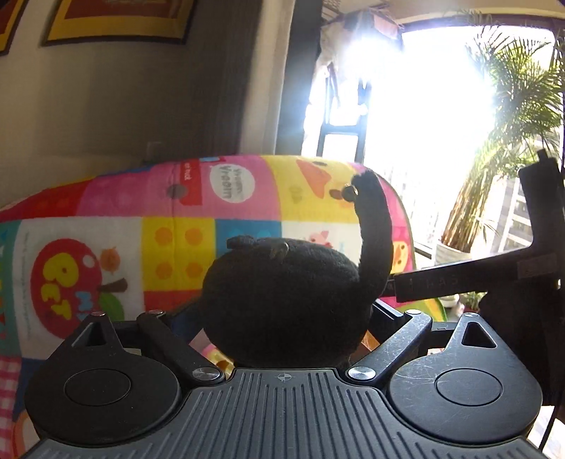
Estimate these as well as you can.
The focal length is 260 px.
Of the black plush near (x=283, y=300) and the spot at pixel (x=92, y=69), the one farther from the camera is the spot at pixel (x=92, y=69).
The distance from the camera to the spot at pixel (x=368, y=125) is 237.7 cm.
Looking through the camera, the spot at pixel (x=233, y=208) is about 36.6 cm away.
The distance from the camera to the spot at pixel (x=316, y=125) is 303.9 cm.
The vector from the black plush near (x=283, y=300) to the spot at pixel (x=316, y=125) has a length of 325.4 cm.
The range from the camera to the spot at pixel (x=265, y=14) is 47.2 cm.
